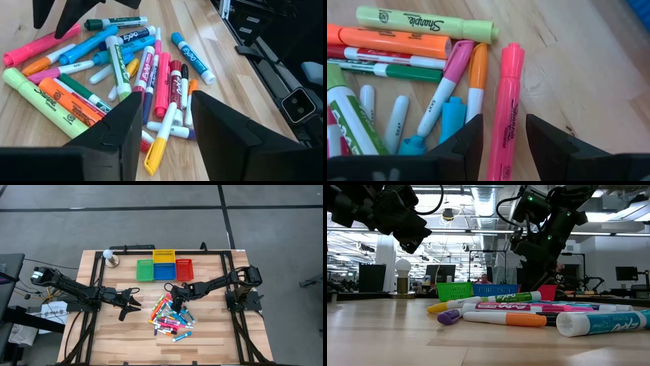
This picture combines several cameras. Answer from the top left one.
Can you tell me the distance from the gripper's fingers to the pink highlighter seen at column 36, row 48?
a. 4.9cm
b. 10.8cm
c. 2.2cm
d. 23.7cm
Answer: d
